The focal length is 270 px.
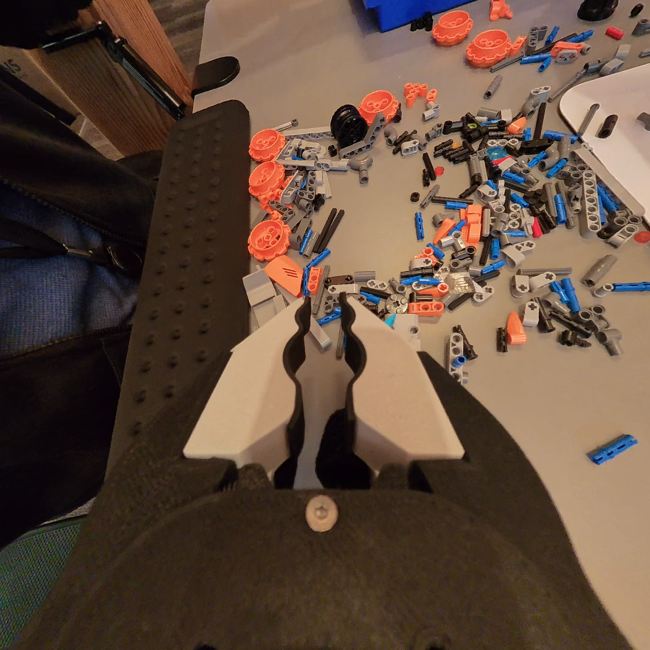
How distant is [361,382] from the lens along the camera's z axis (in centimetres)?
8.2

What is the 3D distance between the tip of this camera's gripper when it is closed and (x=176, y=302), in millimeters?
136

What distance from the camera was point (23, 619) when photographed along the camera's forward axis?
0.247 meters

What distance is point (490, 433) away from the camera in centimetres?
6.8

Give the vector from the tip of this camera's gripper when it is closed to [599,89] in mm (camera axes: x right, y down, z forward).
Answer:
(232, -185, 79)

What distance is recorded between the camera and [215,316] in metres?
0.207

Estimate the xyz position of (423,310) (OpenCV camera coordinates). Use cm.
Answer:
(7.0, -1.0, 19.4)

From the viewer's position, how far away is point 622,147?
0.207 m

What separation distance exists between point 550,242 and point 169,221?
0.315 m

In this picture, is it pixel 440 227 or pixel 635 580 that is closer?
pixel 635 580

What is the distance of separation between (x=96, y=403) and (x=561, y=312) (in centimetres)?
32.8

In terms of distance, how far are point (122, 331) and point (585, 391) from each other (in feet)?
1.073

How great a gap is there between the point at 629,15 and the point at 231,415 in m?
0.485

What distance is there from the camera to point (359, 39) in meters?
0.339

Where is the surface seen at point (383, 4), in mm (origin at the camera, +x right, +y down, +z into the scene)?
(65, -359, 306)

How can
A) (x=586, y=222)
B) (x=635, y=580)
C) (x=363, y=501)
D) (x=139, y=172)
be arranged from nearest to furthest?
(x=363, y=501), (x=635, y=580), (x=586, y=222), (x=139, y=172)

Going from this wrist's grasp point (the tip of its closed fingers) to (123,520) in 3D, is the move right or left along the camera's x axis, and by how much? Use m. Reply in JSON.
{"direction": "left", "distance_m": 0.039}

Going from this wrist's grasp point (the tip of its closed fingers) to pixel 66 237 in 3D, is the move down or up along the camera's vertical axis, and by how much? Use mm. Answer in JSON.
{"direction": "up", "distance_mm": 54}

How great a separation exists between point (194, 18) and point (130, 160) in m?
2.879

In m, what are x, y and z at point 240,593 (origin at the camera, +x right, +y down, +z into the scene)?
(-0.013, 0.040, 0.040)

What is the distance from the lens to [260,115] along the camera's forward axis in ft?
1.057

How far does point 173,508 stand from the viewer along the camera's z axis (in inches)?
2.09

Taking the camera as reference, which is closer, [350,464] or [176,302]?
[350,464]

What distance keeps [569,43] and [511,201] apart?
186 millimetres

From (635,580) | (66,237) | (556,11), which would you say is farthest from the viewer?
(556,11)

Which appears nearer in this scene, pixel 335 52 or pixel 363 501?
pixel 363 501

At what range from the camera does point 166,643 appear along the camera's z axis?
0.119 ft
